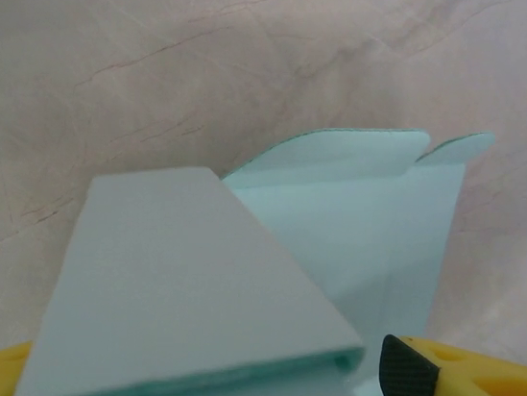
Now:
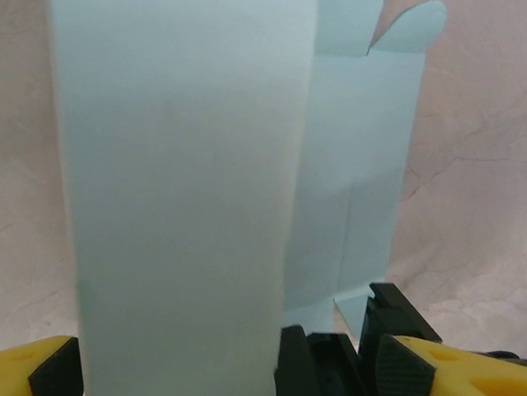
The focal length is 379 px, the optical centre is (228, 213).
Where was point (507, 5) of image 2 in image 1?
[459, 77]
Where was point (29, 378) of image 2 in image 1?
on the gripper
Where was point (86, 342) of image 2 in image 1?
moved
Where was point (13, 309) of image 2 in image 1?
out of view
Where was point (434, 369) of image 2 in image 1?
on the gripper
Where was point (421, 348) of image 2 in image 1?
on the gripper
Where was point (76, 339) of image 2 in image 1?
on the gripper
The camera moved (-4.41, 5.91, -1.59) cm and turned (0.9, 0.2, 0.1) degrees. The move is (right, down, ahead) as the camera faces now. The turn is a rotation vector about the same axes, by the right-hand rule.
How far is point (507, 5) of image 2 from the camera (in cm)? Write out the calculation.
In image 1: (459, 77)
Lens distortion: small
Corrected for the turn = (459, 77) rotated by (-0.9, -0.2, -0.1) degrees = (456, 84)
Disparity in y = 84 - 5 = 79 px
Pixels from centre = 84 - 213 = -129 px
Depth = (focal length * move down - pixels from centre * move ahead) / disparity = (379 * 5.91 - (-129) * (-1.59)) / 79 = (2239.89 - 205.11) / 79 = 2034.78 / 79 = 25.8 cm
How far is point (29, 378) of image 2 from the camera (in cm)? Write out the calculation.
In image 1: it moves with the camera, so can't triangulate
Depth ≈ 6.9 cm
